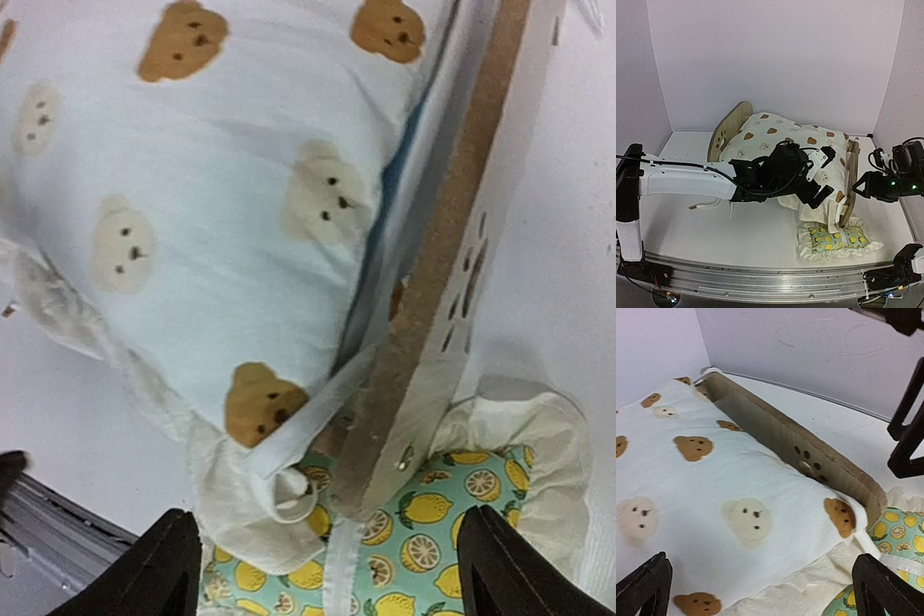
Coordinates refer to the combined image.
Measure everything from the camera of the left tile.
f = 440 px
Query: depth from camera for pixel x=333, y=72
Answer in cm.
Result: 15.3 cm.
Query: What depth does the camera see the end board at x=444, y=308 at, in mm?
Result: 137 mm.
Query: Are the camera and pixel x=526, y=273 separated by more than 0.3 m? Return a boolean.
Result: False
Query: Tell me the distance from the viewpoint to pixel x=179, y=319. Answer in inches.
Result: 6.4 in.
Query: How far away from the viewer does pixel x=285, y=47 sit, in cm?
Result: 14.8 cm.
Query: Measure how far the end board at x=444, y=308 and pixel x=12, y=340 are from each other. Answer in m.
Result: 0.573 m.
